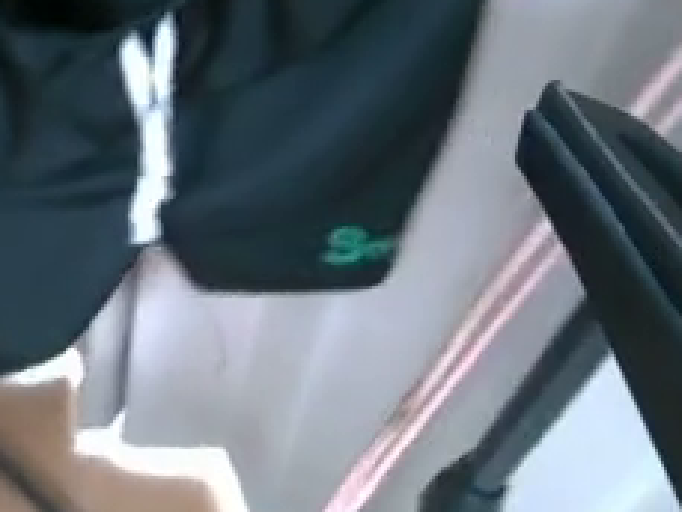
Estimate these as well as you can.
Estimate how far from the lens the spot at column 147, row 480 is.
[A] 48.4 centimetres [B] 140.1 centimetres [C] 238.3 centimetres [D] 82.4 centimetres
[B] 140.1 centimetres
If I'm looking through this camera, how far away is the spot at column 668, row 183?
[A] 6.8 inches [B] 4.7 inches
[A] 6.8 inches
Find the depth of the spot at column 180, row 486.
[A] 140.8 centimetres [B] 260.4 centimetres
[A] 140.8 centimetres
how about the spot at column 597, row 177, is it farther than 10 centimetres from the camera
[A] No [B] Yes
[B] Yes
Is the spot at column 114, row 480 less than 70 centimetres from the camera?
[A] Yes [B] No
[B] No
